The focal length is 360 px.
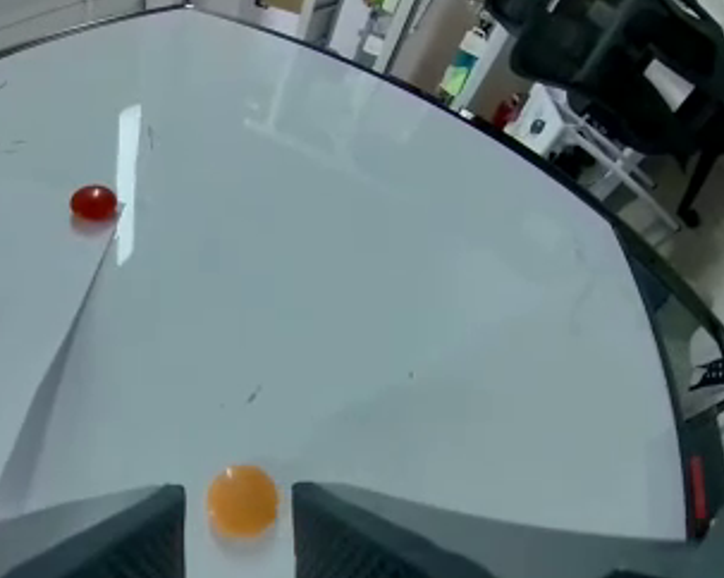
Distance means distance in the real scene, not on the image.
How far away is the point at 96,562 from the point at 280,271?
19.9 centimetres

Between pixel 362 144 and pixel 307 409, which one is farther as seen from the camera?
pixel 362 144

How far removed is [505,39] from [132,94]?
188.3 cm

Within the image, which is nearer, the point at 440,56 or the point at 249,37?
the point at 249,37

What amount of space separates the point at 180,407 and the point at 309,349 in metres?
0.08

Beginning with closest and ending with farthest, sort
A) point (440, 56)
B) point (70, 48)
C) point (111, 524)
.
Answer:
point (111, 524)
point (70, 48)
point (440, 56)

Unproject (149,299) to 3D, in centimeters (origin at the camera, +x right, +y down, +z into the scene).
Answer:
(-11.7, 0.6, 17.8)

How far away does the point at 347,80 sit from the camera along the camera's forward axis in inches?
21.09

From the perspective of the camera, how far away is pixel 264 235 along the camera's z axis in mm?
249

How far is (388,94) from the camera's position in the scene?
1.845ft

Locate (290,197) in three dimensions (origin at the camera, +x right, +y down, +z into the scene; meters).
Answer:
(-0.056, -0.076, 0.288)

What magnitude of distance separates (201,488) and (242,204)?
0.20 m

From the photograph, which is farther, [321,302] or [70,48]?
[70,48]

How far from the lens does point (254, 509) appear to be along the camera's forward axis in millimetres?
131

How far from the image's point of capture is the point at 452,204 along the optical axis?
40.2 centimetres

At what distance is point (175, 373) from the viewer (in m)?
0.16

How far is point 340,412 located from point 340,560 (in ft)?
0.38

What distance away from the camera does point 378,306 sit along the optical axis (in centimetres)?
25.7

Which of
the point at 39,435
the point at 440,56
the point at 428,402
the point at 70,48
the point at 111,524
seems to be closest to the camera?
the point at 111,524

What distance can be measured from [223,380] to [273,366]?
3.0 centimetres

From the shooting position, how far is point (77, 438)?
0.395 ft

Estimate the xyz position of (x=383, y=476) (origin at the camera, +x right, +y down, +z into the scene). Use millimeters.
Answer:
(16, 98, 185)

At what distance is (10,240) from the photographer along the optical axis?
0.497 feet
